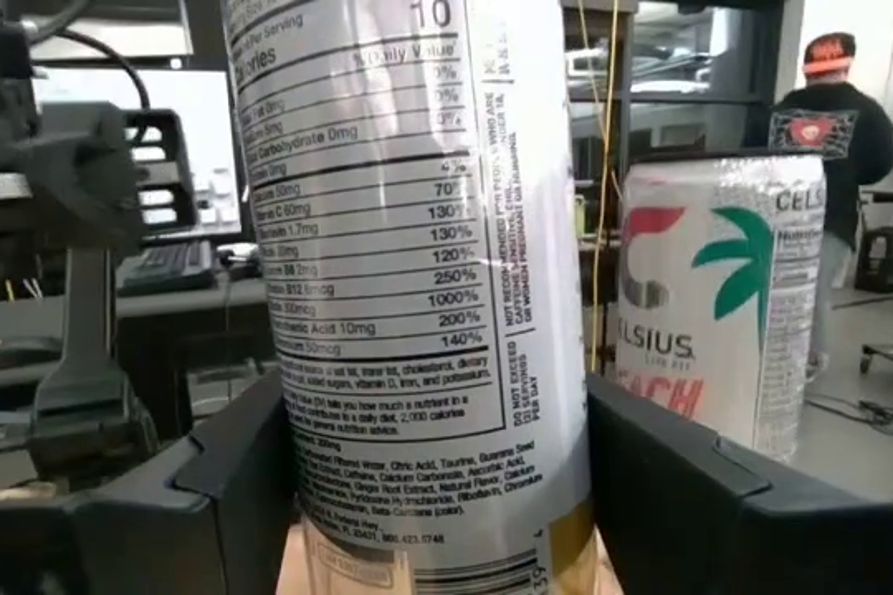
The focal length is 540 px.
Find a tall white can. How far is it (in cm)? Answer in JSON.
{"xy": [412, 283], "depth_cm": 6.9}
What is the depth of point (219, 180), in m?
2.870
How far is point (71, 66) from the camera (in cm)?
269.9
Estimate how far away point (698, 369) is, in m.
0.161
